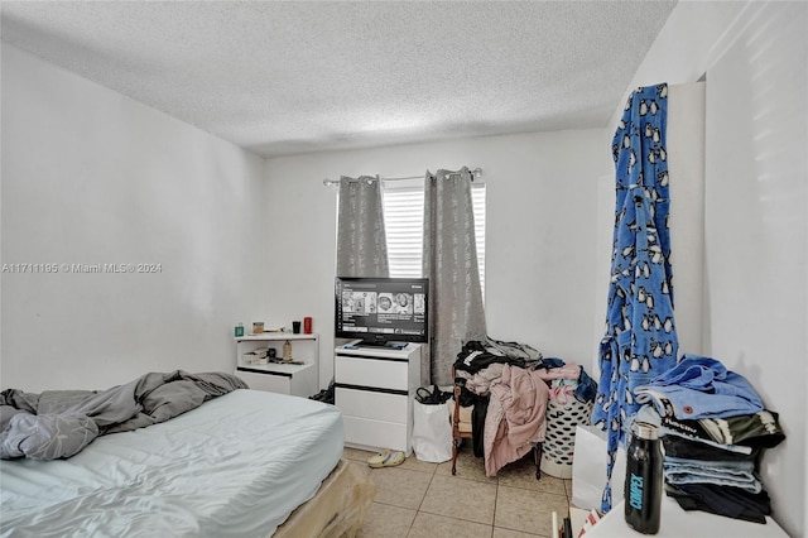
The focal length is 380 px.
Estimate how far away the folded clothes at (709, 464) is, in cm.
95.1
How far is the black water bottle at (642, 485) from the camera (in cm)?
86.3
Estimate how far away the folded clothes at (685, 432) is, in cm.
96.1
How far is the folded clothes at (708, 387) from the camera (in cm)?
103.0
